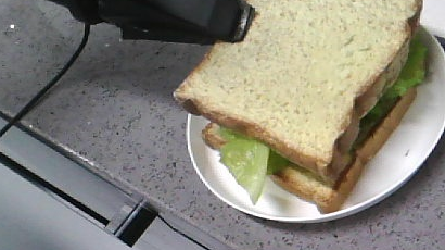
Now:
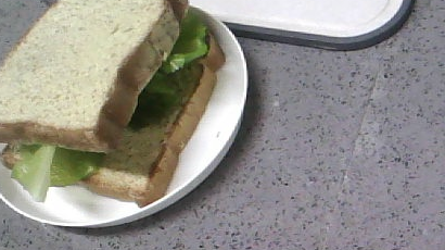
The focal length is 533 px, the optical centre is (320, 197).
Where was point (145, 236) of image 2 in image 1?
[318, 240]
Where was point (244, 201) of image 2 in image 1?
[423, 229]
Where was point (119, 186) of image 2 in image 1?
[306, 187]
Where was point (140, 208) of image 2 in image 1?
[321, 214]
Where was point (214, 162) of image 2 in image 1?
[402, 184]
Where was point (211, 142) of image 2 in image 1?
[399, 160]
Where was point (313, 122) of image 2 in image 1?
out of view
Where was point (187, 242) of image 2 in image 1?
out of view
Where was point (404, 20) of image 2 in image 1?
out of view
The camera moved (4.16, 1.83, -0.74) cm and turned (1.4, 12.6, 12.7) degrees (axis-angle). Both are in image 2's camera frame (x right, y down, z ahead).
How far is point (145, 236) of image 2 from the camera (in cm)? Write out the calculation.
Same point in image 1: (318, 240)
Lens distortion: small
Without the rotation = (318, 240) rotated by (-1.4, -12.6, -12.7) degrees = (211, 267)
Parallax in x = 211 - 145 = 66 px
Pixels from centre = 211 - 320 = -109 px
Depth = (focal length × move right - pixels from centre × move ahead) / parallax = (533 × 4.16 - (-109) × (-0.74)) / 66 = (2217.28 - 80.66) / 66 = 2136.62 / 66 = 32.4 cm
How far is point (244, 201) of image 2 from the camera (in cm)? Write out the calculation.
Same point in image 1: (423, 229)
Lens distortion: small
Without the rotation = (423, 229) rotated by (-1.4, -12.6, -12.7) degrees = (311, 231)
Parallax in x = 311 - 244 = 67 px
Pixels from centre = 311 - 320 = -9 px
Depth = (focal length × move right - pixels from centre × move ahead) / parallax = (533 × 4.16 - (-9) × (-0.74)) / 67 = (2217.28 - 6.66) / 67 = 2210.62 / 67 = 33.0 cm
